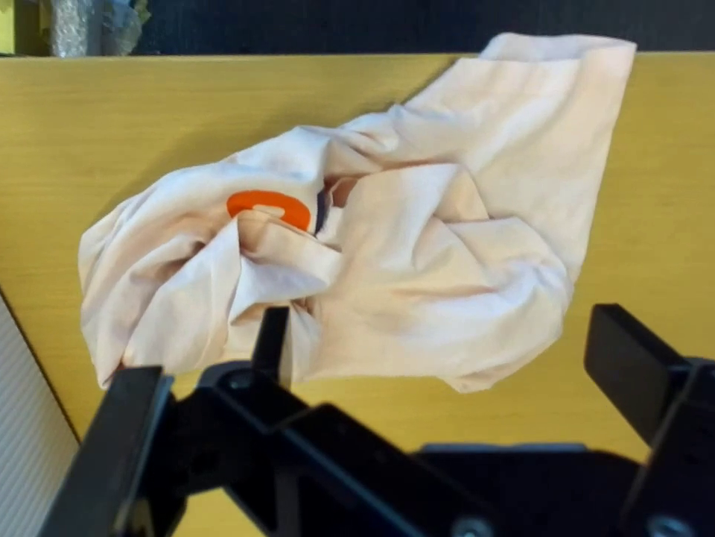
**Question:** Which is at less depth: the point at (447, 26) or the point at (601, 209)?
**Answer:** The point at (601, 209)

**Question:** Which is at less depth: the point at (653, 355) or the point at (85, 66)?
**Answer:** The point at (653, 355)

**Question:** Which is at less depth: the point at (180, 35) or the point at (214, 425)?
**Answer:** The point at (214, 425)

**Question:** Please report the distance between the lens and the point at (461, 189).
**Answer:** 38.5 cm

